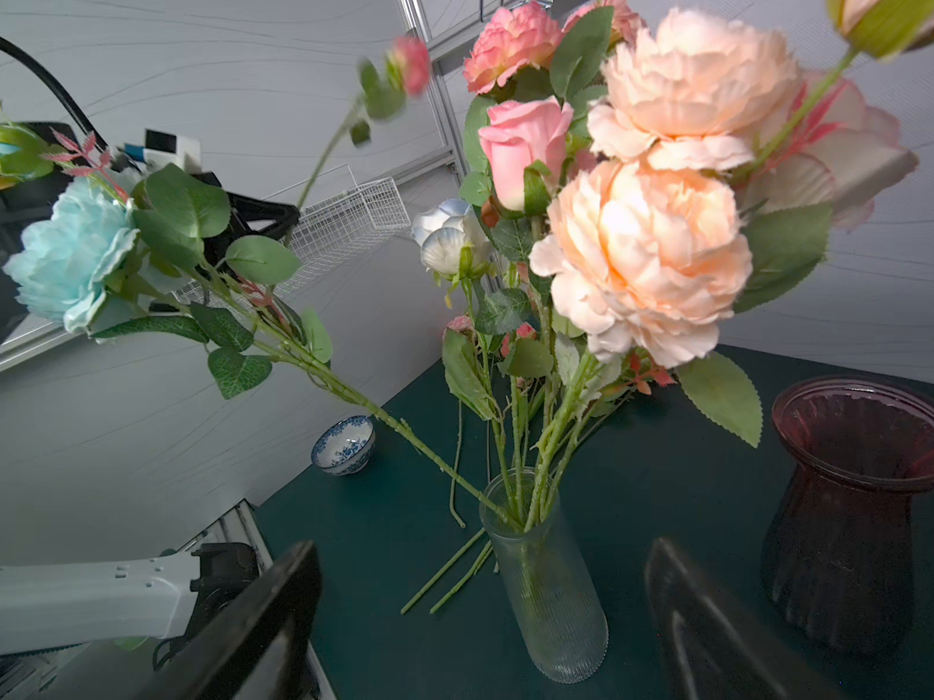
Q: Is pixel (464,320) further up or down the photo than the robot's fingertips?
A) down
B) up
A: B
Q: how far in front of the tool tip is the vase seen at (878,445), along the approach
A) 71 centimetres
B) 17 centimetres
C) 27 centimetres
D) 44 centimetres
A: B
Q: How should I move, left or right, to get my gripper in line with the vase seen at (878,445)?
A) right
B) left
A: A
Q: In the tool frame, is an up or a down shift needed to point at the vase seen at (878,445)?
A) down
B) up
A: A
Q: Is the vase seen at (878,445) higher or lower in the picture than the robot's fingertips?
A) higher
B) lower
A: A
